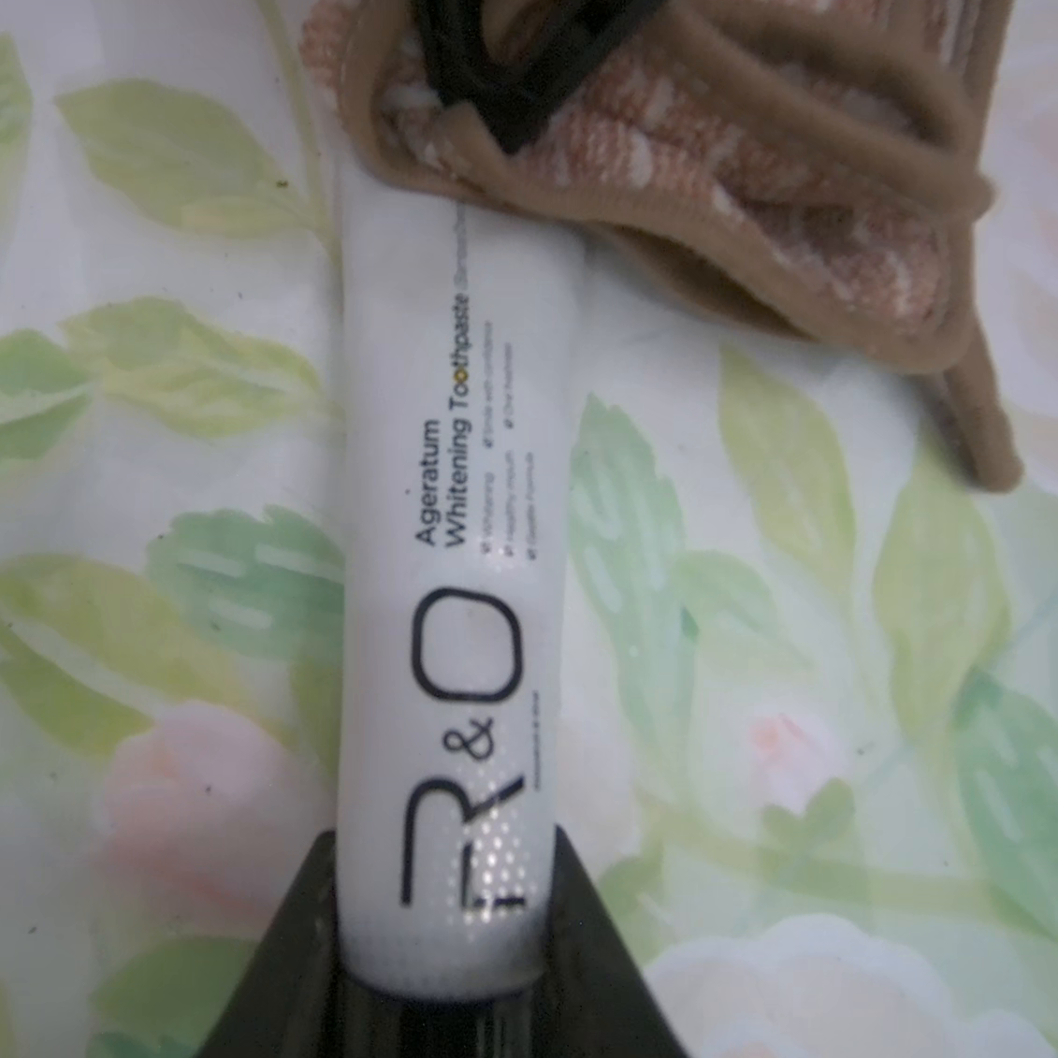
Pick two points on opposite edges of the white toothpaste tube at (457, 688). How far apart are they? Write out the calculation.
Physical size ≈ 10.4 cm
Opposite edges: (456, 1002), (461, 206)
Apparent size = sqrt((461 - 456)^2 + (1002 - 206)^2) = 796 px
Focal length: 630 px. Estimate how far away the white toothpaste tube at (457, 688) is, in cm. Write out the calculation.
Distance from the camera = focal length * physical size / apparent size = 630 * 10.4 / 796 = 8.2 cm
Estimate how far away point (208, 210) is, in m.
0.112
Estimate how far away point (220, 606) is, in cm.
10.3
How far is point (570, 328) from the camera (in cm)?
10.5
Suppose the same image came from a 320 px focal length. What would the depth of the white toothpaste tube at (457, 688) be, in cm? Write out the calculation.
Distance from the camera = focal length * physical size / apparent size = 320 * 10.4 / 796 = 4.2 cm
